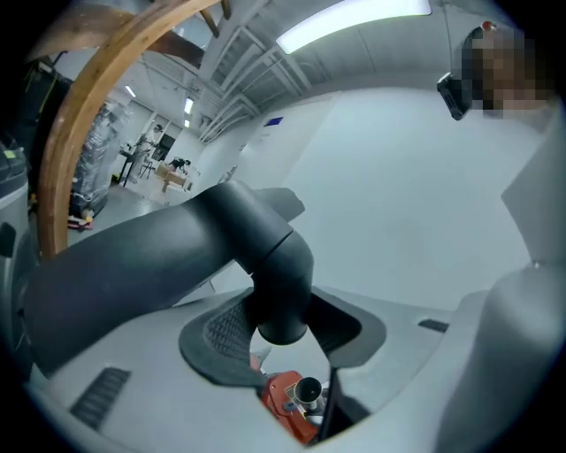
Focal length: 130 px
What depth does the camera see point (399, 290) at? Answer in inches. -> Around 14.7 inches.
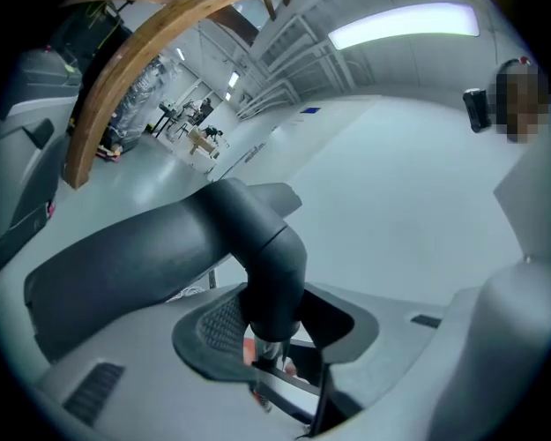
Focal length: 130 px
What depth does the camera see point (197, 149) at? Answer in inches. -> Around 129.4 inches.
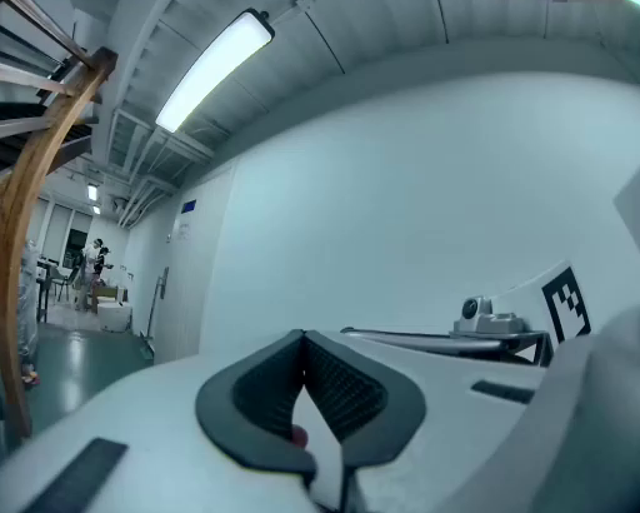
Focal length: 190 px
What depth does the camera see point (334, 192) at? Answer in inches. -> Around 34.8 inches.
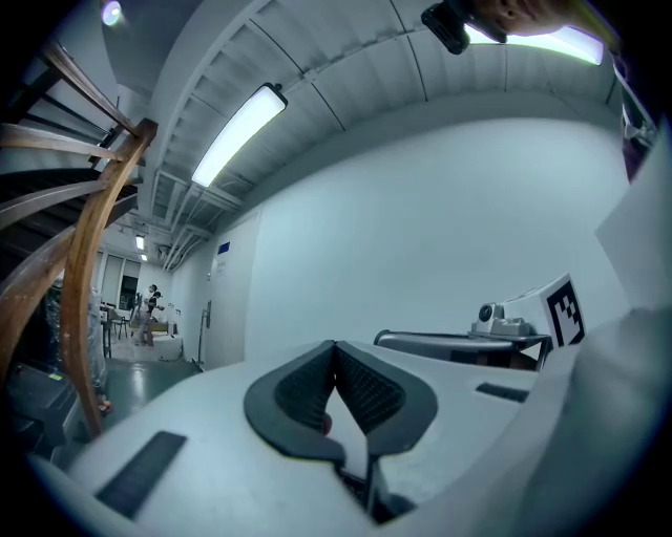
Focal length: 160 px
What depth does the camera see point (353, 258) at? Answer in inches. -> Around 34.3 inches.
